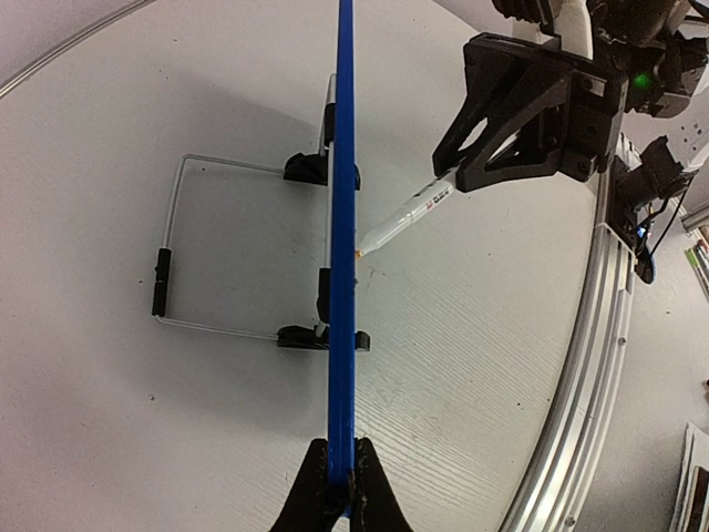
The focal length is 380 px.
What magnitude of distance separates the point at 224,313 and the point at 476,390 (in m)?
0.241

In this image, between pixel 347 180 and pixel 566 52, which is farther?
pixel 566 52

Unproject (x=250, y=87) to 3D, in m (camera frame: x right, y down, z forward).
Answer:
(-0.105, -0.192, 0.384)

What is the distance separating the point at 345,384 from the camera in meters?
0.080

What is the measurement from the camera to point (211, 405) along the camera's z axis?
260 mm

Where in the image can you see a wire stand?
[175,255]

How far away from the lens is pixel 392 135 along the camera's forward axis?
41.5cm

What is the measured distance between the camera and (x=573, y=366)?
372mm

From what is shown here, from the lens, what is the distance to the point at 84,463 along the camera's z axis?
0.689ft

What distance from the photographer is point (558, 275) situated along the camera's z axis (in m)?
0.422

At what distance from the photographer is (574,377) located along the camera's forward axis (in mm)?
364

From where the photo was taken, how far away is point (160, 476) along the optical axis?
0.745 feet

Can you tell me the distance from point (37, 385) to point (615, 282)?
0.673 m

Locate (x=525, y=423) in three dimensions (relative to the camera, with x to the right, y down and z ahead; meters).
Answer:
(0.186, 0.170, 0.333)

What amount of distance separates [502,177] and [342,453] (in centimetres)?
16.1

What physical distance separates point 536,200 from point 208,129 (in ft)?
1.354

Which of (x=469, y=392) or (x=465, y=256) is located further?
(x=465, y=256)

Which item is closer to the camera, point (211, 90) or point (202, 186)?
point (202, 186)
